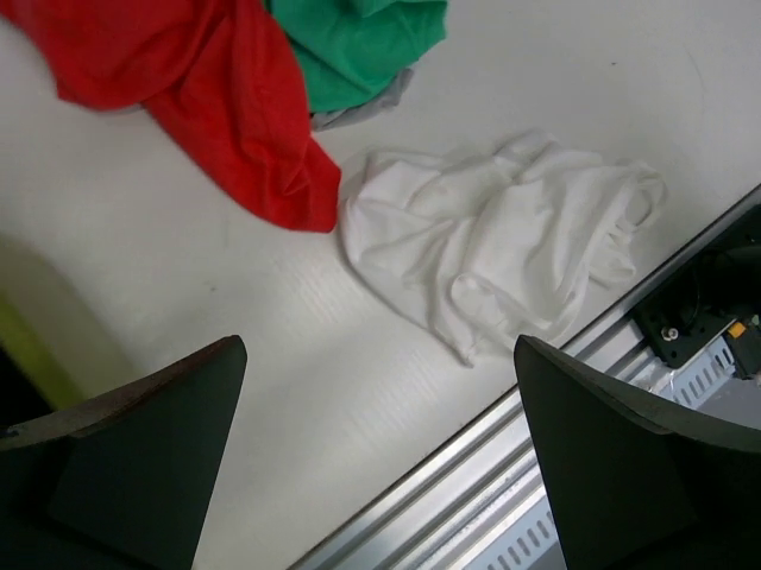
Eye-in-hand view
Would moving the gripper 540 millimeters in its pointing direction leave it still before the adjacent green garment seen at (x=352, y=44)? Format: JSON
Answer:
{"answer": false}
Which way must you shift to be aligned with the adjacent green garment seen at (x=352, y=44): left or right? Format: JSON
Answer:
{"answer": "left"}
